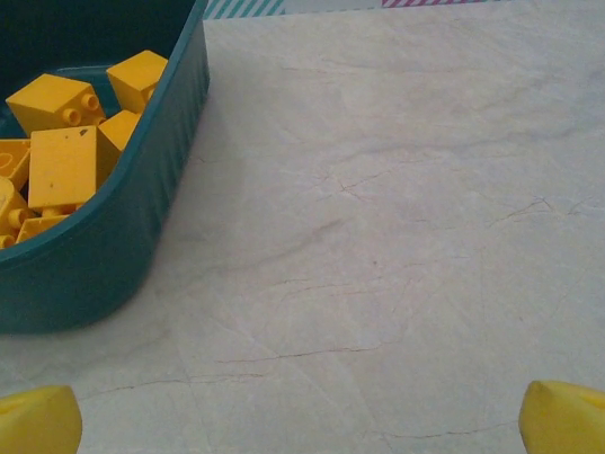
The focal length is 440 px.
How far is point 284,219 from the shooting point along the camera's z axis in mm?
225

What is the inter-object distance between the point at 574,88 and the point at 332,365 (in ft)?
0.787

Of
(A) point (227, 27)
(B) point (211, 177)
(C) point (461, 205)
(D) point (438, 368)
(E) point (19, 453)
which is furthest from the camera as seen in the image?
(A) point (227, 27)

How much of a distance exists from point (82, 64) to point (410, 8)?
0.267m

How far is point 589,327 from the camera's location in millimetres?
174

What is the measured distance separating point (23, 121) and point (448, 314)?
0.847ft

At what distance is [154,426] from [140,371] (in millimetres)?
24

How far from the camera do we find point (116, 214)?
6.30 inches

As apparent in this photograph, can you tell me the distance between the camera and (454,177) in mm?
236

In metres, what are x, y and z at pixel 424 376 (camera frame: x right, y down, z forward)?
(0.046, 0.056, 0.165)

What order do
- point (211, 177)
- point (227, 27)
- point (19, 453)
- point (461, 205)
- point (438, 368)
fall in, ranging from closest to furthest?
point (19, 453)
point (438, 368)
point (461, 205)
point (211, 177)
point (227, 27)

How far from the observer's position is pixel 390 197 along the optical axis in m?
0.230

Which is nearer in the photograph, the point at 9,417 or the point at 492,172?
the point at 9,417

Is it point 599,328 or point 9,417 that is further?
point 599,328

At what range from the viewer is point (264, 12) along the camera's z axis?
0.415m

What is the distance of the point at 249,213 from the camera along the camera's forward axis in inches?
9.03

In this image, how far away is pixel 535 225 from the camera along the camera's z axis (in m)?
0.211

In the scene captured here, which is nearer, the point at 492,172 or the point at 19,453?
the point at 19,453

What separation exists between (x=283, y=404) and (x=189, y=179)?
0.141 meters

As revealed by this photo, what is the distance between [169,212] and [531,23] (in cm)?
30.7

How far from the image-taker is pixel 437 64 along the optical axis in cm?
31.4

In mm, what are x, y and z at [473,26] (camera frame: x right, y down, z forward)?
(132, -155, 347)

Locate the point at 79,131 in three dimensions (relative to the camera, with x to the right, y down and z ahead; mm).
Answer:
(-107, -46, 210)
